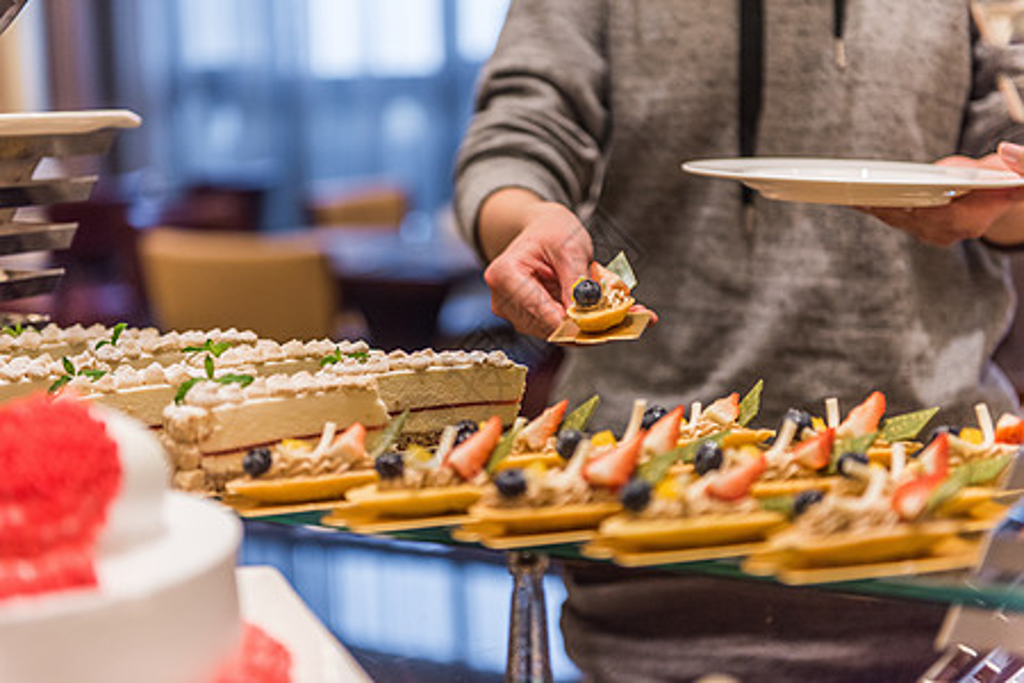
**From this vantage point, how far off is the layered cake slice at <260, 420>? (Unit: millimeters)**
984 mm

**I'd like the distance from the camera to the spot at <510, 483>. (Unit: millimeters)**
850 mm

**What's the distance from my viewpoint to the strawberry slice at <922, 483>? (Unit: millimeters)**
827 mm

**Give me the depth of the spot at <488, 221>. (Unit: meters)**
1.21 m

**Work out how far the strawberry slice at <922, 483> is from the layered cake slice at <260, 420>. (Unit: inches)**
13 in

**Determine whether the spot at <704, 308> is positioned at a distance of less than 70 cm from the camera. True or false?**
false

